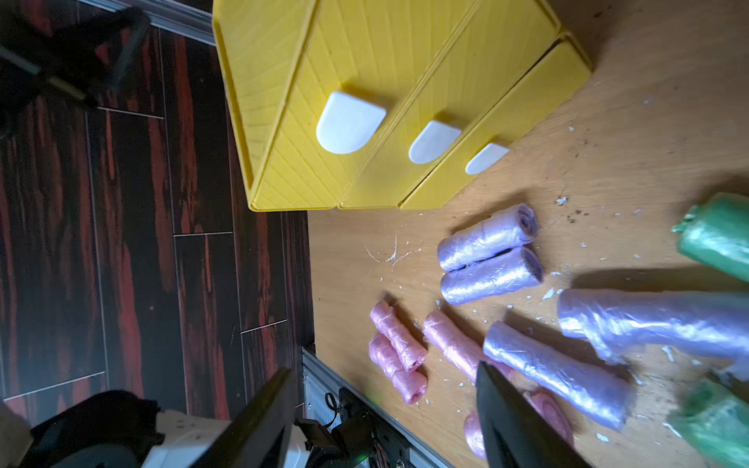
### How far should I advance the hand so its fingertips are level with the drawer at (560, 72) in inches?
Close to 6.1 inches.

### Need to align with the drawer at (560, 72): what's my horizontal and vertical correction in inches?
Jog 5.1 inches to the right and 3.9 inches up.

